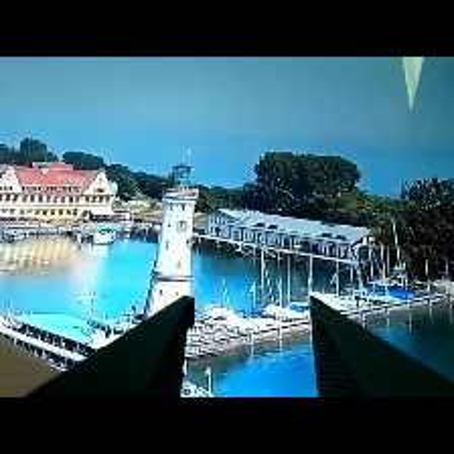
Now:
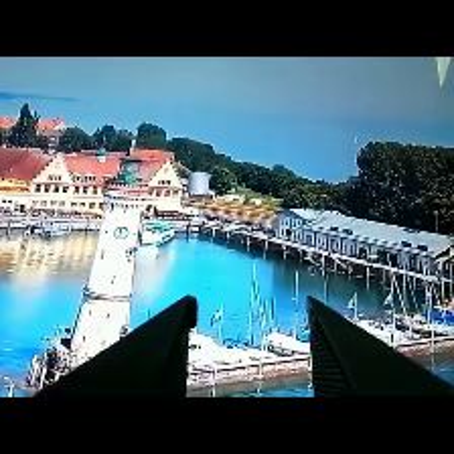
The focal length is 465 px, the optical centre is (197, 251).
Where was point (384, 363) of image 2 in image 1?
on the gripper
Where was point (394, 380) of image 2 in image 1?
on the gripper
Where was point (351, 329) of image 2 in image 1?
on the gripper
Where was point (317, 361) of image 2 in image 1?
on the gripper
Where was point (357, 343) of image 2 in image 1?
on the gripper
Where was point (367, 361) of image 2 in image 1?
on the gripper
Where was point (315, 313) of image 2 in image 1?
on the gripper
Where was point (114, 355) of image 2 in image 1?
on the gripper
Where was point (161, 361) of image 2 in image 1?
on the gripper
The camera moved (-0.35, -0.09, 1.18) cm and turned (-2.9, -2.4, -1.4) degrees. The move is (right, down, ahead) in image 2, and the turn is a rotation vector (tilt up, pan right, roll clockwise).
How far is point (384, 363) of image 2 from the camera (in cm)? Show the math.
Match in image 1: it moves with the camera, so can't triangulate
Depth by eye ≈ 11.2 cm
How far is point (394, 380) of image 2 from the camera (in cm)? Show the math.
Match in image 1: it moves with the camera, so can't triangulate
Depth by eye ≈ 10.4 cm
